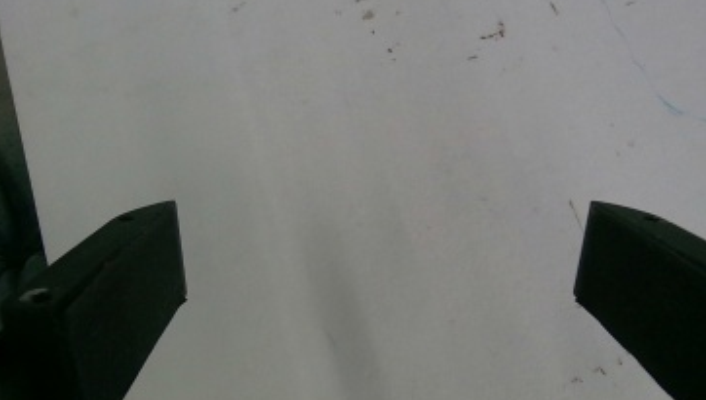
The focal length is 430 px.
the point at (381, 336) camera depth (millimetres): 185
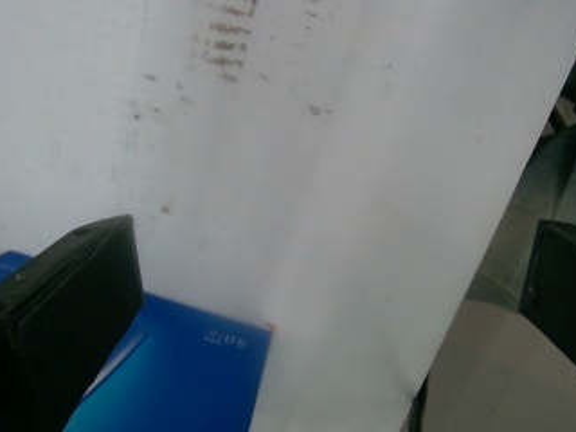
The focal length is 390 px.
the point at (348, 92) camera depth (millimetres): 283
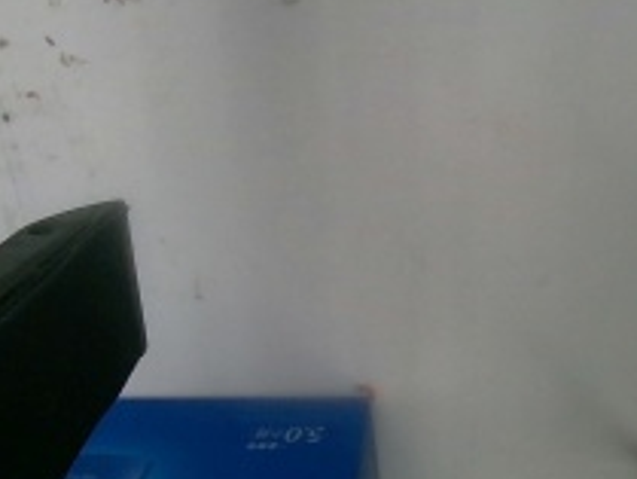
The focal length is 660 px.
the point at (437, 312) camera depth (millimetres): 308
